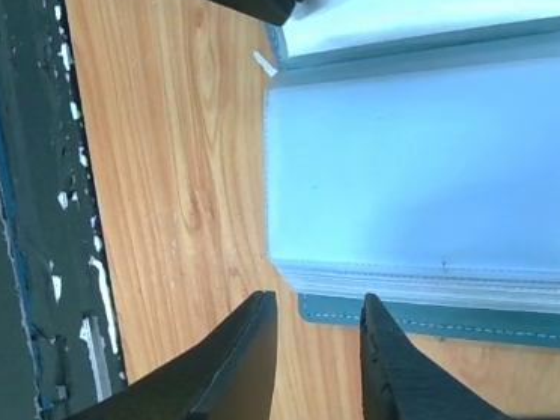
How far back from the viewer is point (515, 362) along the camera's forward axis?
18.2 cm

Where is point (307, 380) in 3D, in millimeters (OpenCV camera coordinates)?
(10, 61, 232)

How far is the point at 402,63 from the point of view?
177 millimetres

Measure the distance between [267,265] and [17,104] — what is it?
156mm

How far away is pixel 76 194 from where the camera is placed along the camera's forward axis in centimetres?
29.8

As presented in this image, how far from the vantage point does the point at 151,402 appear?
86 millimetres

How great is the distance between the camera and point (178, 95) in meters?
0.249

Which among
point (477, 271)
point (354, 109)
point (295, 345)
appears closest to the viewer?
point (477, 271)

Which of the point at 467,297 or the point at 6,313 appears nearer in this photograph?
the point at 467,297

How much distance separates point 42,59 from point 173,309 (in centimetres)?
12.6

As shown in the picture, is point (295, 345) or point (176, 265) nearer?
point (295, 345)

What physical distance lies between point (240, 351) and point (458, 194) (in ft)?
0.268

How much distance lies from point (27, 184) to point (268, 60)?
15.6cm

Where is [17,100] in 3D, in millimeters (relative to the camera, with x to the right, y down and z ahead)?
(-121, -51, 312)

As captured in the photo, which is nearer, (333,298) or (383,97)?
(383,97)

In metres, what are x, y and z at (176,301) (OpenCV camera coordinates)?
(-0.041, 0.037, 0.267)

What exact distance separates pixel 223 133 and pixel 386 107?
79 mm

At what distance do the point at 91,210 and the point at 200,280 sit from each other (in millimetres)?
69

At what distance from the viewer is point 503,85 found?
6.09 inches

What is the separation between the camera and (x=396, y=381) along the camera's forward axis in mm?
91

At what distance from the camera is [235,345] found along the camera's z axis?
11.0 centimetres

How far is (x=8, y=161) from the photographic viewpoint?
32.5cm

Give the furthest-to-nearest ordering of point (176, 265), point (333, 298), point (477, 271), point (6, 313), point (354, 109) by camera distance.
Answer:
1. point (6, 313)
2. point (176, 265)
3. point (333, 298)
4. point (354, 109)
5. point (477, 271)
